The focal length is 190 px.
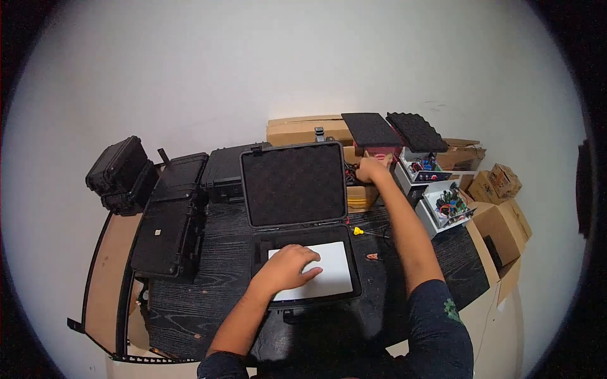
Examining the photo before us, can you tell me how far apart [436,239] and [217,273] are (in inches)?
28.88

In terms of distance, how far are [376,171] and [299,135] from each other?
54.7cm

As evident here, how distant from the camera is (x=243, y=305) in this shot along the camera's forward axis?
34.4 centimetres

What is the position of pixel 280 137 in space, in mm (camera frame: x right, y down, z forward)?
(-77, -259, 951)

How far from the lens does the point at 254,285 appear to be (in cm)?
35.8

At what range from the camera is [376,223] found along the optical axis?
62.9 cm

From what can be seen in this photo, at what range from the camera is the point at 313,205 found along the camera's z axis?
522 millimetres

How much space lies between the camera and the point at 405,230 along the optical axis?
1.196 ft

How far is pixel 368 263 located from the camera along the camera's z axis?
1.739 ft

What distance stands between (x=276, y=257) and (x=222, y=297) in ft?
0.856

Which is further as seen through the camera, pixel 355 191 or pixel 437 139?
pixel 437 139

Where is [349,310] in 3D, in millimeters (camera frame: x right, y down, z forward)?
(146, 332, 440)

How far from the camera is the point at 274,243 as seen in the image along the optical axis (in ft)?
1.702

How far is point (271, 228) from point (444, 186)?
2.927ft

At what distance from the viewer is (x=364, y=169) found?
1.653 feet

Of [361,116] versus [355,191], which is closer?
[355,191]

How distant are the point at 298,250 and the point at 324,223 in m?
0.144

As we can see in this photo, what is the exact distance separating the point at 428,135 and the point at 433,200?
29.6cm

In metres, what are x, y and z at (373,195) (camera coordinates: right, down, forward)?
(0.242, 0.019, 0.571)

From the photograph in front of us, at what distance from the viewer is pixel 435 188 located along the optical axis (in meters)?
0.789
